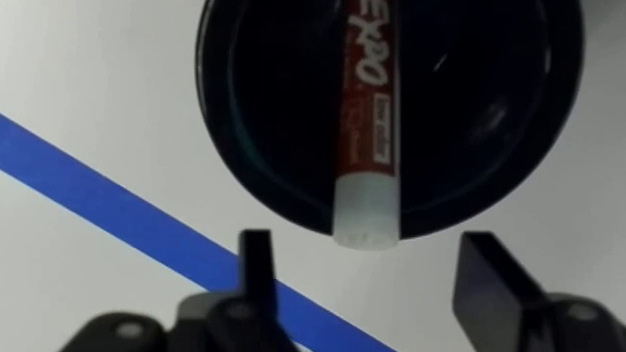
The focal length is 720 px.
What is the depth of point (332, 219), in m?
0.209
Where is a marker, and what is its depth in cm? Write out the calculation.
Location: (371, 58)
Edge pixels: (341, 78), (398, 78)
Span in the image = 398 − 341 = 57 px
Actual span ≈ 1.6 cm
Depth = focal length × actual span ÷ span in the image = 720 × 1.6 ÷ 57 = 20.2 cm
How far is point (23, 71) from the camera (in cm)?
28.6
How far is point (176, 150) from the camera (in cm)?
30.0
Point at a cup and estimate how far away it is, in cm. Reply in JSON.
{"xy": [565, 27], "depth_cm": 18.3}
